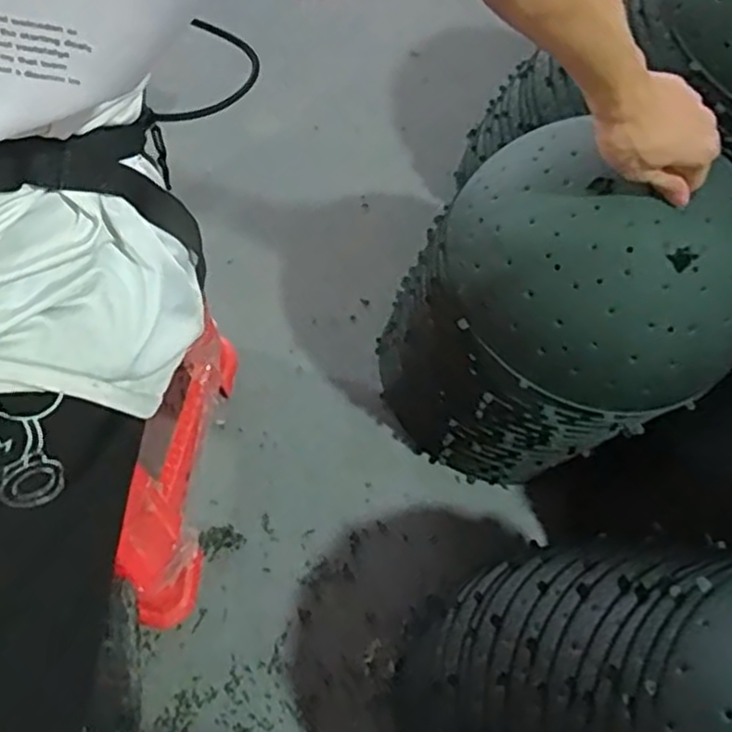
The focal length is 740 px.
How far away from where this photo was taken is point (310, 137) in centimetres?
123.4

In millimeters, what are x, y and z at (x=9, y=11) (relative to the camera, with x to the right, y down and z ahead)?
(-138, -138, 254)

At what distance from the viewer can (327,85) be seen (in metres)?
1.272

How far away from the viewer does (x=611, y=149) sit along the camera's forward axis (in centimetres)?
59.8

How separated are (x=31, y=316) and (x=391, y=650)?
0.712m

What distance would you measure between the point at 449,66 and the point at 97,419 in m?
1.109

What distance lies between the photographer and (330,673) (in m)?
0.956

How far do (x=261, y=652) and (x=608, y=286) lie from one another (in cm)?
60.9

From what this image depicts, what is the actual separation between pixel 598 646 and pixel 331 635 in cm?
43.3

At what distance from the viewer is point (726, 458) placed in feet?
2.564

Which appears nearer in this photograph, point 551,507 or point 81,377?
point 81,377

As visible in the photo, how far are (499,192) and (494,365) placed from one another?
17.0 centimetres

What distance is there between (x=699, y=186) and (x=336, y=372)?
0.566 meters

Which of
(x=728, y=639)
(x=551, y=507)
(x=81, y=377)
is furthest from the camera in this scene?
(x=551, y=507)

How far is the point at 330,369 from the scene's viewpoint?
1.089 metres

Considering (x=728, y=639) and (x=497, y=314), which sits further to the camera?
(x=497, y=314)

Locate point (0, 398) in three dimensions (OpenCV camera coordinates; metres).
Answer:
(-0.203, 0.018, 0.385)

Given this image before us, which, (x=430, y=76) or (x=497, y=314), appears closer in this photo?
(x=497, y=314)

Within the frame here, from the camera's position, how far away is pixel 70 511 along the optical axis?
1.384ft

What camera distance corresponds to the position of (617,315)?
0.673m

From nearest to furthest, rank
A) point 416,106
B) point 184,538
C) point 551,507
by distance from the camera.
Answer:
point 184,538
point 551,507
point 416,106

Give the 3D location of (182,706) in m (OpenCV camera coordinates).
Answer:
(-0.226, 0.403, 0.914)

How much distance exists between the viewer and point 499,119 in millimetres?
1061
